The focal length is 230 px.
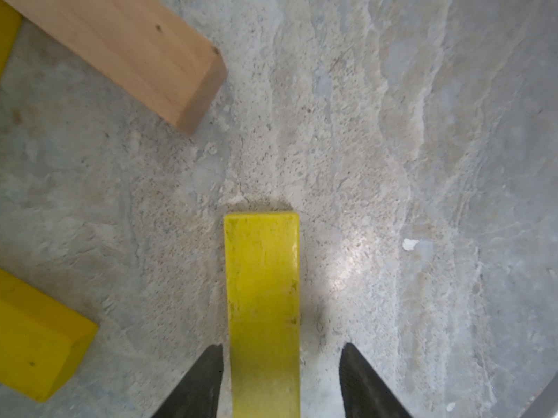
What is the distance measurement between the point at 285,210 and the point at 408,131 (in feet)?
0.199

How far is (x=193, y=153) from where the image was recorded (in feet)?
0.317

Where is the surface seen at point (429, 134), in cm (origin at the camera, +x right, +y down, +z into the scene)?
(6.4, -2.9, 10.0)

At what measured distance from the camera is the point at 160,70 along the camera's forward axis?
0.082m

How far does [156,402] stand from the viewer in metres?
0.106

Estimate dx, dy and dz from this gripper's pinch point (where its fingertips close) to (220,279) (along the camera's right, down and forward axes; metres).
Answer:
(-0.027, -0.025, 0.008)

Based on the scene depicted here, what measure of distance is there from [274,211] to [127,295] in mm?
72

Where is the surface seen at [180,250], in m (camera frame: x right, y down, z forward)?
(-0.042, 0.017, 0.100)

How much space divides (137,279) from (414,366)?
0.439ft

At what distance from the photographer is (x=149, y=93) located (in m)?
0.082

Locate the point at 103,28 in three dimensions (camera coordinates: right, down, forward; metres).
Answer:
(-0.058, -0.056, 0.081)

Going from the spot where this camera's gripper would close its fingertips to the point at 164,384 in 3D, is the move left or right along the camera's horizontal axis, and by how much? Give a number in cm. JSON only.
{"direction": "left", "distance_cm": 5.4}

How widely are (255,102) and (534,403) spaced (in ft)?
0.637

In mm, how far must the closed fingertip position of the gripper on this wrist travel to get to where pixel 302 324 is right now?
16

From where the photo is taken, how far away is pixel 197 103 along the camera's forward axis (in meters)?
0.088

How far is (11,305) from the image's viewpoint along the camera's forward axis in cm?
8.9

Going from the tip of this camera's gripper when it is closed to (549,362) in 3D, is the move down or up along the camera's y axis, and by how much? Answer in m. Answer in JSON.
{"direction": "down", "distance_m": 0.018}

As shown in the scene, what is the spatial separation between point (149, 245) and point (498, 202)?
15.5 centimetres

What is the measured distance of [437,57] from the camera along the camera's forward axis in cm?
9.7

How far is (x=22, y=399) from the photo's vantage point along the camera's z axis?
0.341ft

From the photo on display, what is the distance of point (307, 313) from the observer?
0.104 m

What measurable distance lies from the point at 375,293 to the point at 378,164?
0.178 feet
